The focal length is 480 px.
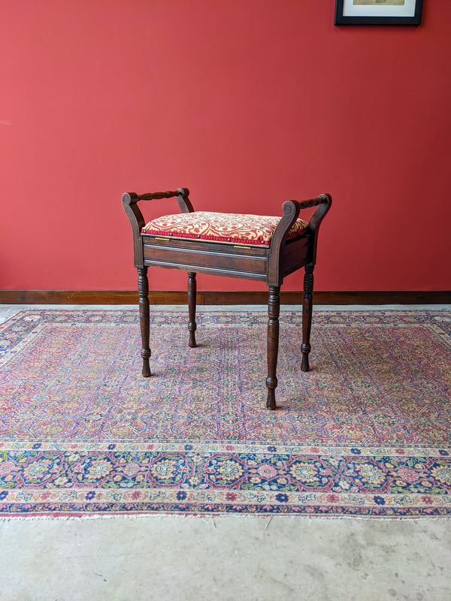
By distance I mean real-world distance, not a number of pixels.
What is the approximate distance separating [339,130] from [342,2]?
2.37ft

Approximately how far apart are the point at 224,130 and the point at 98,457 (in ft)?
7.30

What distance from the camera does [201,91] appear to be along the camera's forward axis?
119 inches

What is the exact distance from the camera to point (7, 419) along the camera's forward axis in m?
1.85

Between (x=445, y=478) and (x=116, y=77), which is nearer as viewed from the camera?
(x=445, y=478)

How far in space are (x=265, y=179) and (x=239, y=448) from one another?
6.51ft

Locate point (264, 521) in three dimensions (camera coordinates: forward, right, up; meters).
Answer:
(1.33, 0.11, -0.61)

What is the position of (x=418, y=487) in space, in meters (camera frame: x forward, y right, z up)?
(1.46, 0.58, -0.57)

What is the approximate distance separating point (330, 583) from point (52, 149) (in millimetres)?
2926

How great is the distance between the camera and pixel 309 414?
74.8 inches

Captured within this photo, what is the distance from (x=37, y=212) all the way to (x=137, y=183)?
0.70 metres

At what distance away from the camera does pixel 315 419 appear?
186cm

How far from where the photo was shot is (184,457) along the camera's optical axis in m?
1.61

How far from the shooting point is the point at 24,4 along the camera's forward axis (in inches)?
116

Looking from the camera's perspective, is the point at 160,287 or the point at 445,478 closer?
the point at 445,478

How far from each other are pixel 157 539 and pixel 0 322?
2117mm

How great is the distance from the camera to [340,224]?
10.5ft

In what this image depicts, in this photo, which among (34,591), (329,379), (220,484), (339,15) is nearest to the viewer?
(34,591)

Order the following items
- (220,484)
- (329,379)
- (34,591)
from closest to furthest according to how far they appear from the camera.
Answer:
(34,591)
(220,484)
(329,379)

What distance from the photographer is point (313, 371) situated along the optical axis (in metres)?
2.29

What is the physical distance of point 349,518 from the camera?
1338 mm

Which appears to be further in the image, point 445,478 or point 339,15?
point 339,15

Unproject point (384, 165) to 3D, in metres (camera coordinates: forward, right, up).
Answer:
(3.12, 1.03, 0.87)
